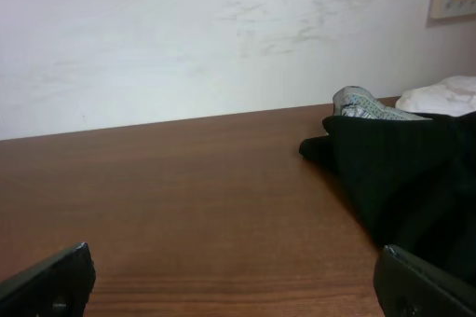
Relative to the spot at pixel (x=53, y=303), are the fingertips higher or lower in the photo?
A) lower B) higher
B) higher

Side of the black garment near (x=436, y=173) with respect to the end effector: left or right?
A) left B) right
B) right

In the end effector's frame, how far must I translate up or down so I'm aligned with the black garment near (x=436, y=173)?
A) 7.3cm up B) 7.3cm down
B) 7.3cm down

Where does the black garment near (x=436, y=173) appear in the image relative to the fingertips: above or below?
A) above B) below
A) above

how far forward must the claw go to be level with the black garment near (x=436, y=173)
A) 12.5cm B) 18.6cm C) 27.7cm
B) 18.6cm

